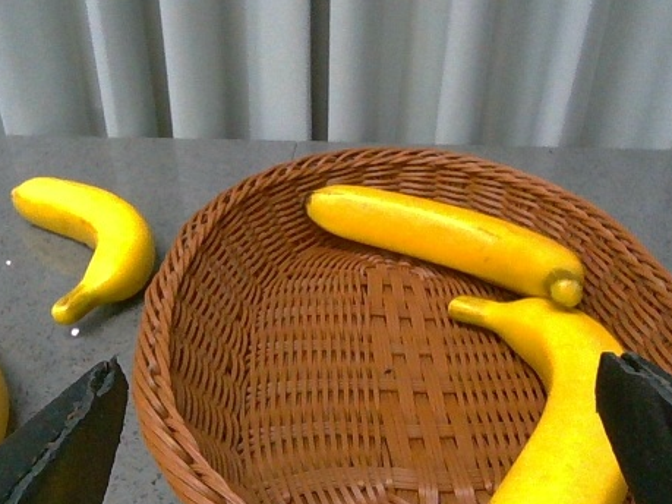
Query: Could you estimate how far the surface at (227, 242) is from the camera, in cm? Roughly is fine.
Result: 34 cm
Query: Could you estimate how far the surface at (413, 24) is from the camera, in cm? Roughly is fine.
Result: 60 cm
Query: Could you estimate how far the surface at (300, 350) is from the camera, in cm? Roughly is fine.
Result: 32 cm
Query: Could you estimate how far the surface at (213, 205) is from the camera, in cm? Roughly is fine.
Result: 35 cm
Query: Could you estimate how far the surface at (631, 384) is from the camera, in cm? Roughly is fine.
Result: 9 cm
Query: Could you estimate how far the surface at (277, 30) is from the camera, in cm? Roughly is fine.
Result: 57 cm
